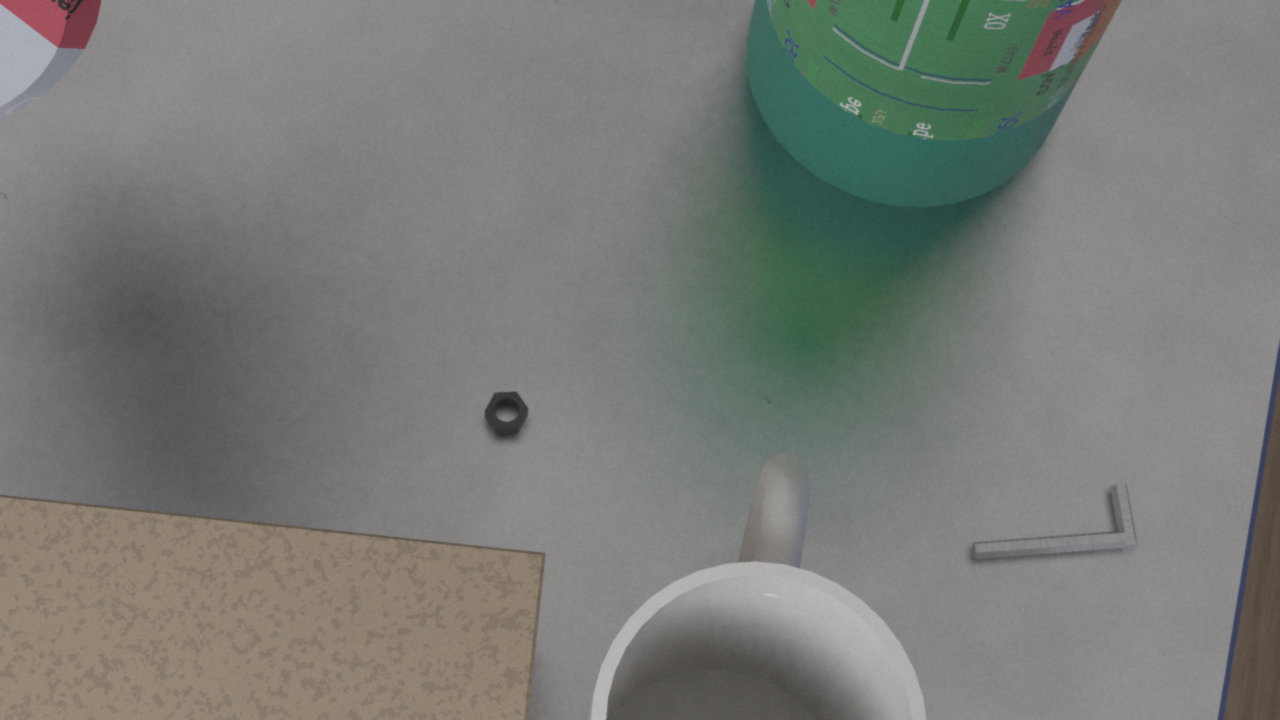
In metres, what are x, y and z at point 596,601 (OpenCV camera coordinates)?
(-0.011, 0.060, 0.559)

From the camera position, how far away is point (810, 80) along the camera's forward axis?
57.0cm

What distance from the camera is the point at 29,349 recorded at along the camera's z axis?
1.875 ft

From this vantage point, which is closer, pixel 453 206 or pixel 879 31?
pixel 879 31

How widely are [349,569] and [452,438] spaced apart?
100 millimetres

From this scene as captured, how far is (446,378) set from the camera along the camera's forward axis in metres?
0.577

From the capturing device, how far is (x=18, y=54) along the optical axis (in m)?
0.377

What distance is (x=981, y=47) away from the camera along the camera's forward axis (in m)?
0.523

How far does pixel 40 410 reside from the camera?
56.6 cm

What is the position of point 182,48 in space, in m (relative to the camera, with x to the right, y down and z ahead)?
(-0.122, -0.083, 0.605)

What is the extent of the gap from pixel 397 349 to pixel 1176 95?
0.739 ft

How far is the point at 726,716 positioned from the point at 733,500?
0.056 metres

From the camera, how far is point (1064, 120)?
2.026 ft

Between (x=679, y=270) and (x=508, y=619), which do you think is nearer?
(x=508, y=619)

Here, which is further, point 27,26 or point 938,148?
point 938,148

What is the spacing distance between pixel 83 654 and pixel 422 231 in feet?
0.550

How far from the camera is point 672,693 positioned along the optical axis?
0.548m
